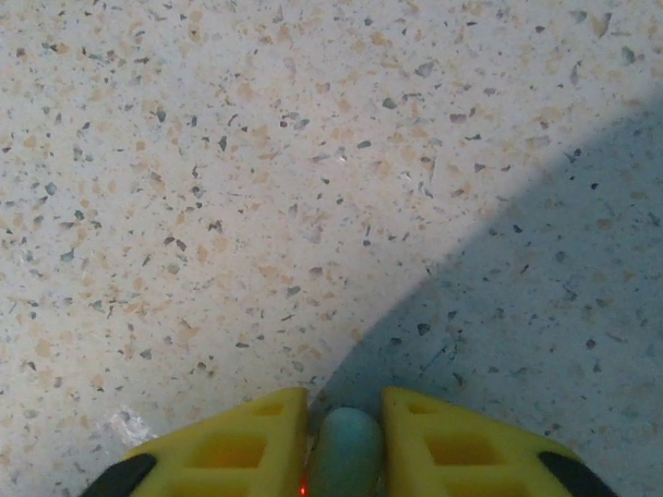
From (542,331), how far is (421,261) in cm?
3.1

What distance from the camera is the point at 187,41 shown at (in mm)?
104

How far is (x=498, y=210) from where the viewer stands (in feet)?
0.315

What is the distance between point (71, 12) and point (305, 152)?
7.0cm

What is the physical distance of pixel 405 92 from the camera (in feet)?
0.327

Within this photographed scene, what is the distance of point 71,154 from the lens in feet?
0.343

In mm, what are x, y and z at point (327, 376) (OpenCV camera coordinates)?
(-1, 29, 96)

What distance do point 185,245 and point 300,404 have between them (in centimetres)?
4.6

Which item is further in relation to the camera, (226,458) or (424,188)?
(424,188)

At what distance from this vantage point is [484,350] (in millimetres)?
94

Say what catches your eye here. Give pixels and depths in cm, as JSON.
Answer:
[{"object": "pale bud", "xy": [342, 459], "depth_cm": 8.1}]

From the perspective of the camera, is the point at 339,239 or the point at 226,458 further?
the point at 339,239

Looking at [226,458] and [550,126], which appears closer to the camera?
[226,458]

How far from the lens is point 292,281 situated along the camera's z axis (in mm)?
98

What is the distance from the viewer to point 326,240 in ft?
0.322

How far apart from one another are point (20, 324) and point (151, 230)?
3.9cm

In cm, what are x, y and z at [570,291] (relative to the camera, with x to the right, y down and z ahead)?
(5.3, 1.0, 9.3)

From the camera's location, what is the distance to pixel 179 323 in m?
0.099
